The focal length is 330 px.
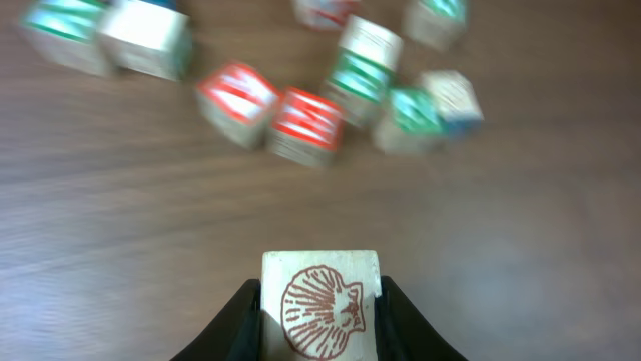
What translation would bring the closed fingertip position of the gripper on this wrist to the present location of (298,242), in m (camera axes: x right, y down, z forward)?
(-0.012, 0.002, 0.096)

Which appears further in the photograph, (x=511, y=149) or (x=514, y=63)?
(x=514, y=63)

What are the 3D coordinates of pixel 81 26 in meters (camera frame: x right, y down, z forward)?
(-0.132, -0.086, 0.178)

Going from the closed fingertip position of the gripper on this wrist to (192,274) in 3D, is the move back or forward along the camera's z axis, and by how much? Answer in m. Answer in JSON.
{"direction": "forward", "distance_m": 0.079}

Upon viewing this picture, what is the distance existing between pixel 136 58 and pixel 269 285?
0.18 m

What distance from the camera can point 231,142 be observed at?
204mm

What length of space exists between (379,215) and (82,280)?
0.17 meters

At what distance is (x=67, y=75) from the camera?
0.20 m

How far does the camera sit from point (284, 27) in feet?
0.80

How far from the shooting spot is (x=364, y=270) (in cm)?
8.5

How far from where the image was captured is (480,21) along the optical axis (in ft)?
0.95

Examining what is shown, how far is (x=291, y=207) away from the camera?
19.8cm

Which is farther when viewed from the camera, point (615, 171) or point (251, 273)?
point (615, 171)

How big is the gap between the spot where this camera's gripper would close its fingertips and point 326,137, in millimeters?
108

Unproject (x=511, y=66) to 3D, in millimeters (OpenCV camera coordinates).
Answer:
(165, -100, 280)

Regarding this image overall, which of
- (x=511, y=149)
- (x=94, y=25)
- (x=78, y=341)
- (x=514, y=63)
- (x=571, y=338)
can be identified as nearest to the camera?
(x=78, y=341)

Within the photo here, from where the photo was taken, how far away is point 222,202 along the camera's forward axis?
0.625 ft

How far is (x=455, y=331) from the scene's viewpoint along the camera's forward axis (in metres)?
0.19

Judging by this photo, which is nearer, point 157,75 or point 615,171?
point 157,75

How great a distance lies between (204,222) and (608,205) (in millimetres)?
295

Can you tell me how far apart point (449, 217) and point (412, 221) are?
0.090ft

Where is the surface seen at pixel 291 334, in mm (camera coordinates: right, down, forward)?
(-7, 36, 77)

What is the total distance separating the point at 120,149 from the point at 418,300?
0.20m

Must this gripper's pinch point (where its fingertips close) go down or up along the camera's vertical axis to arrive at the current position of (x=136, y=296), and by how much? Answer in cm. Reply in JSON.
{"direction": "down", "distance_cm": 2.5}

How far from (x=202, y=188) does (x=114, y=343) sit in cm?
8.8

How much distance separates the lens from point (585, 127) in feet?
0.89

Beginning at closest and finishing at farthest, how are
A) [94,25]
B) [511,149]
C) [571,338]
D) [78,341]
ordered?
[78,341] → [94,25] → [571,338] → [511,149]
